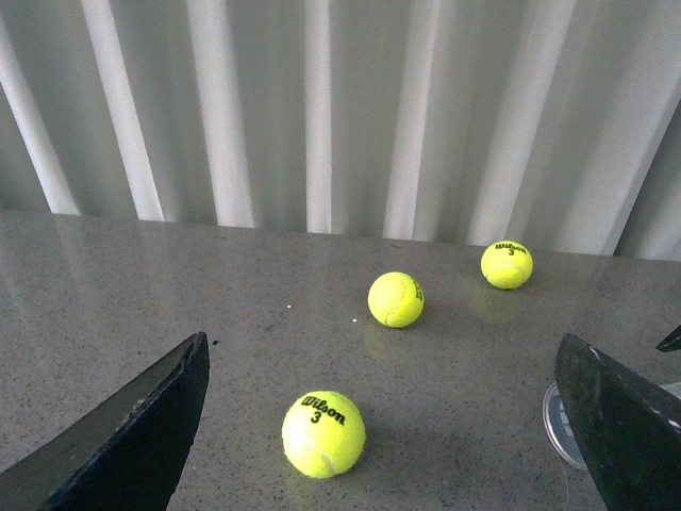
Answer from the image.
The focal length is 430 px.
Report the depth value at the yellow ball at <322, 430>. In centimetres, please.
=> 32.1 centimetres
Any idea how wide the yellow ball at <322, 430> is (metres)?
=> 0.064 metres
